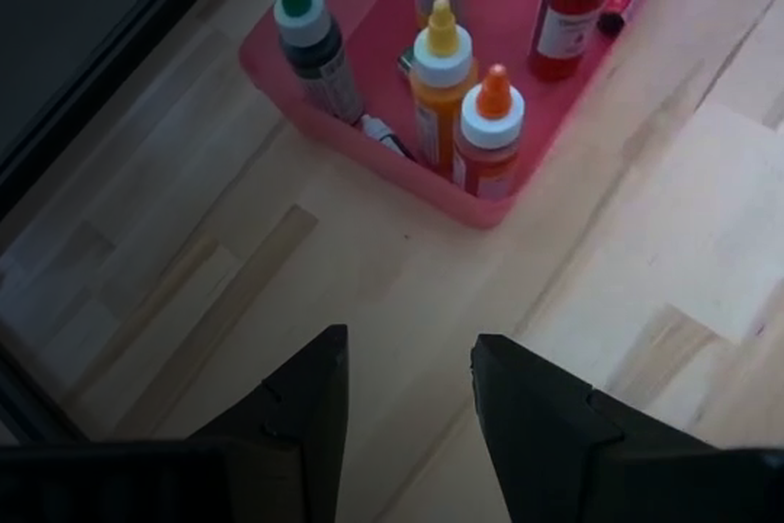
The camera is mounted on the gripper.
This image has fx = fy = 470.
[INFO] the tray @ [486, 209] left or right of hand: Right
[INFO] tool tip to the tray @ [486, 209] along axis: 14.7 cm
